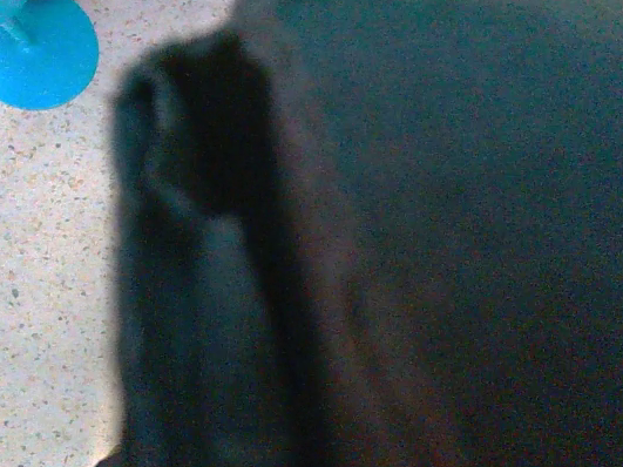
[INFO] pixel 42,464 observed depth: 269 mm
[INFO] distance between pixel 92,163 and pixel 79,24: 84 mm
[INFO] camera depth of pixel 79,24: 269 mm
